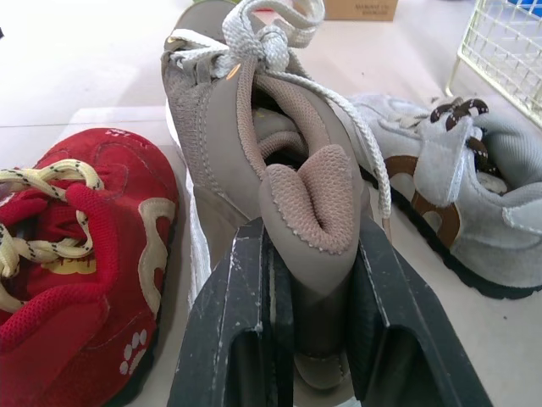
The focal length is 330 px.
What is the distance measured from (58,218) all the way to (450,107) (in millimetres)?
192

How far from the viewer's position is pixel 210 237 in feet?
0.392

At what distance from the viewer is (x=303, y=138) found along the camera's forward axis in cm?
11.2

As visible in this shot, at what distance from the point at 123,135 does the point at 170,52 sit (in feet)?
0.187

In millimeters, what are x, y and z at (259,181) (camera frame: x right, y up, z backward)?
(-4, 6, -90)

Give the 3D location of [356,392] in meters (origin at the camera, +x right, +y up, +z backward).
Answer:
(0.016, -0.037, -0.065)

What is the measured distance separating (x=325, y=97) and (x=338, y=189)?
62 mm

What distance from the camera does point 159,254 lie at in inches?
6.06

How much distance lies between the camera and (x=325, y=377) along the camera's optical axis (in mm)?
75

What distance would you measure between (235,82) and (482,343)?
5.81 inches

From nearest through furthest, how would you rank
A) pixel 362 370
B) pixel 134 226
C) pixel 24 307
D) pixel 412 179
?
pixel 362 370
pixel 24 307
pixel 134 226
pixel 412 179

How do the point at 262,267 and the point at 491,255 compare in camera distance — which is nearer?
the point at 262,267

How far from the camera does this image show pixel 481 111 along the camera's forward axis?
0.535 feet

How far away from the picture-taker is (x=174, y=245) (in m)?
0.184

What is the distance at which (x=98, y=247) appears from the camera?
117 millimetres

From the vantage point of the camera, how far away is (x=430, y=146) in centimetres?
17.6

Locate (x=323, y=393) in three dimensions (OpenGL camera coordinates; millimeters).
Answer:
(13, -51, -88)

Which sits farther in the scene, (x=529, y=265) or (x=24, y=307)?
(x=529, y=265)

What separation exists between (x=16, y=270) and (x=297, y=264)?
0.097 m

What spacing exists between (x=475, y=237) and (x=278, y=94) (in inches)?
4.75

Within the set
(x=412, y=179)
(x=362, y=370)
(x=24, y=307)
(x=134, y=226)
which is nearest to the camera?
(x=362, y=370)

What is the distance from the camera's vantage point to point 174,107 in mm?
146

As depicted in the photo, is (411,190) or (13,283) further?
(411,190)
